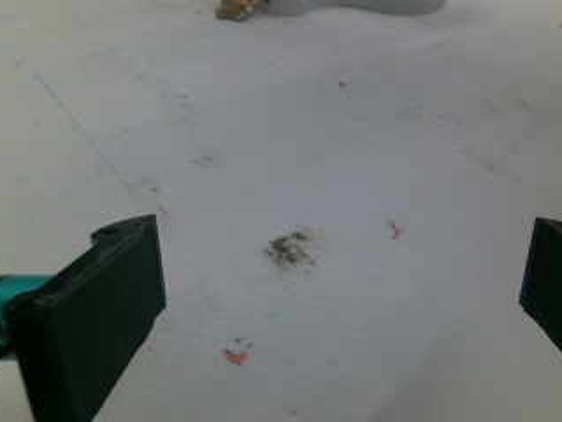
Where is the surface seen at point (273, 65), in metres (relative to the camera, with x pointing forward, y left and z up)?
(0.291, 0.006, 0.110)

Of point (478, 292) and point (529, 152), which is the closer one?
point (478, 292)

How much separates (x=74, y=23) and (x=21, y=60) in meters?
0.063

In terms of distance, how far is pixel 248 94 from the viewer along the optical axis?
0.262 meters

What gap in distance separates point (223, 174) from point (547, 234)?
15.6cm

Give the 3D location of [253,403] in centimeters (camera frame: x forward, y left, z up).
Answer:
(13.4, 0.9, -6.8)

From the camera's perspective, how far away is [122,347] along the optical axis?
7.8cm

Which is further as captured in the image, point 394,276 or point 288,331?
point 394,276

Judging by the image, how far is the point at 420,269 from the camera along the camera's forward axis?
17.7cm

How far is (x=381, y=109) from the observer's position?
0.264 metres

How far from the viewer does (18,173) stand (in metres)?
0.198

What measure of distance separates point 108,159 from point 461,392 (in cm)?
20.0

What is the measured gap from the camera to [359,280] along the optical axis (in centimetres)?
17.1

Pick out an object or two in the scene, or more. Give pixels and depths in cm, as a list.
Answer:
- stained white mat [301,132]: 23.9 cm

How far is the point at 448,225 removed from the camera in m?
0.197

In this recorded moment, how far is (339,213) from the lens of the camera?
0.645ft

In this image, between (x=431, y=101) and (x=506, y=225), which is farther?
(x=431, y=101)

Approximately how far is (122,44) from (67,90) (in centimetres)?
6.8
